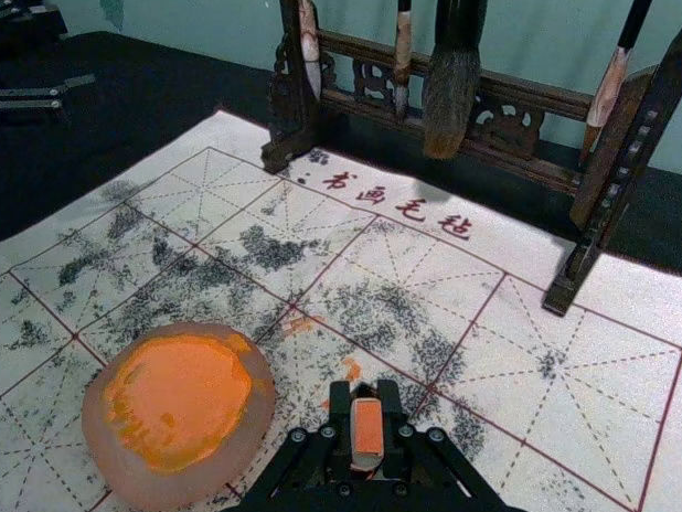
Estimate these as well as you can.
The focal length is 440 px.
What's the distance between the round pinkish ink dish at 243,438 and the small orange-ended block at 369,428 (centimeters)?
Around 9.4 centimeters.
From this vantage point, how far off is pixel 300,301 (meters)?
0.281 meters from the camera.
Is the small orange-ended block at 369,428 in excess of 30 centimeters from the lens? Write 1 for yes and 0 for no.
0
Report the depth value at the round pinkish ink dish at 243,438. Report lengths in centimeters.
It's roughly 20.7 centimeters from the lens.
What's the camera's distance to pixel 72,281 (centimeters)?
That's 30.9 centimeters.
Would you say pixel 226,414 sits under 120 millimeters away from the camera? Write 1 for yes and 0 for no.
0
